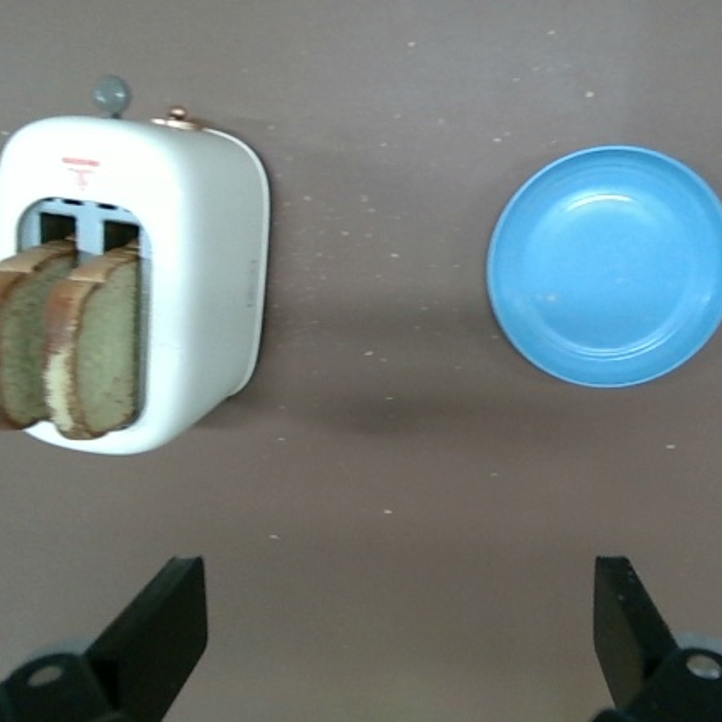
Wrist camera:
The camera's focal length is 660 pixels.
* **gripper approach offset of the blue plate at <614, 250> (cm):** 39
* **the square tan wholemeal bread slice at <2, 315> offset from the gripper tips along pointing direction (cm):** 20
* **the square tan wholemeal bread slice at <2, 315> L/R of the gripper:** left
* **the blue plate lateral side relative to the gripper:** right
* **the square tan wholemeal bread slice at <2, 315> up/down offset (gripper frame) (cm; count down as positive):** -5
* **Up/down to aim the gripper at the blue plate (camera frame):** up
